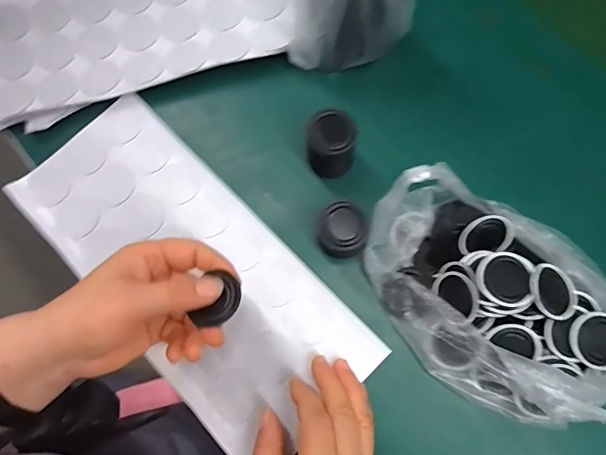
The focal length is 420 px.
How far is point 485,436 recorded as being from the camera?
1.057 ft

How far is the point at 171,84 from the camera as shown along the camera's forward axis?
1.280ft

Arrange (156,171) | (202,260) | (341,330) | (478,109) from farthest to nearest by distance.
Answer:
1. (478,109)
2. (156,171)
3. (341,330)
4. (202,260)

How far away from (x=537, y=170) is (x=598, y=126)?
64 millimetres

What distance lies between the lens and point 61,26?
1.366 feet

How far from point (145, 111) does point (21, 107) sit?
0.384 feet

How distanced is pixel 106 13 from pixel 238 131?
0.605 ft

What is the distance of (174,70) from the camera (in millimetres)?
395

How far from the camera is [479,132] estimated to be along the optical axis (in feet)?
1.420

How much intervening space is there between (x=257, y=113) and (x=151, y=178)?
0.367 feet

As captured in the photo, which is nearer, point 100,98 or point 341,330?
point 341,330

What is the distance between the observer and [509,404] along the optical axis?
0.305 meters

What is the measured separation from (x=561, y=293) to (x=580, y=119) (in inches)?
7.86

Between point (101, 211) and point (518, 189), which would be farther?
point (518, 189)

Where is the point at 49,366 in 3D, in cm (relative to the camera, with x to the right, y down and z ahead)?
(-15.3, 8.4, 25.7)

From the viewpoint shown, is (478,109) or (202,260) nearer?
(202,260)

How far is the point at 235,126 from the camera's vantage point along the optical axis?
38.6 centimetres

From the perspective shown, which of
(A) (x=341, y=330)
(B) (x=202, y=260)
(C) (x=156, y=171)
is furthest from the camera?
(C) (x=156, y=171)

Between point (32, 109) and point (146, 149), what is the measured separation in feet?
0.374

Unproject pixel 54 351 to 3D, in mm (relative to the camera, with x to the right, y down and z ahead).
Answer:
(-146, 73, 251)

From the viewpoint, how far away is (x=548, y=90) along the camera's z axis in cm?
41.3

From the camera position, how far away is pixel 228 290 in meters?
0.278

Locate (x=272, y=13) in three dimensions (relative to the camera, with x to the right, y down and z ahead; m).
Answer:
(-0.029, -0.204, 0.405)
